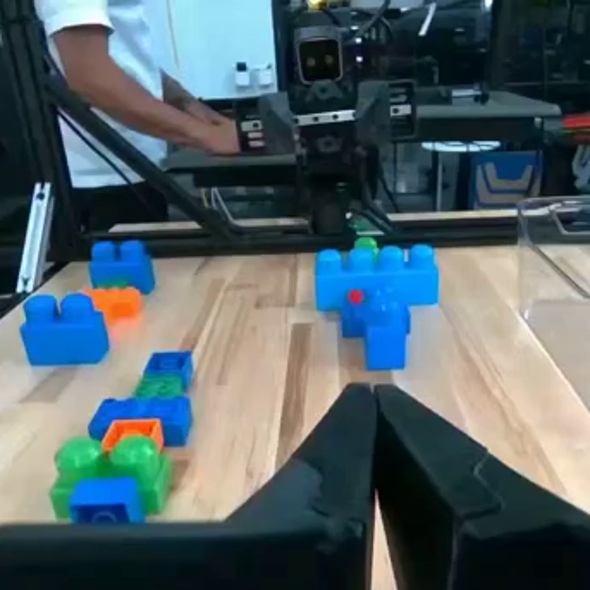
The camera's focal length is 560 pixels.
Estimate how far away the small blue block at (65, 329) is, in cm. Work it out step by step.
Real size ≈ 7.1 cm
Edge pixels: (21, 332), (103, 328)
Size in the image = √((103 − 21)² + (332 − 328)²) = 82 px
Depth = focal length × real size ÷ size in the image = 560 × 7.1 ÷ 82 = 48.5 cm
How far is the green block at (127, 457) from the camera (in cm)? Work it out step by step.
Real size ≈ 2.9 cm
Edge pixels: (109, 457), (160, 457)
Size in the image = 160 − 109 = 51 px
Depth = focal length × real size ÷ size in the image = 560 × 2.9 ÷ 51 = 31.8 cm
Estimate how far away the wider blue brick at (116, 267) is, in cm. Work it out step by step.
Real size ≈ 6.9 cm
Edge pixels: (90, 267), (152, 267)
Size in the image = 152 − 90 = 62 px
Depth = focal length × real size ÷ size in the image = 560 × 6.9 ÷ 62 = 62.3 cm
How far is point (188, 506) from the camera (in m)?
0.334
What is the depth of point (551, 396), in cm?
42.6
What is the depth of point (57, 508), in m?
0.322
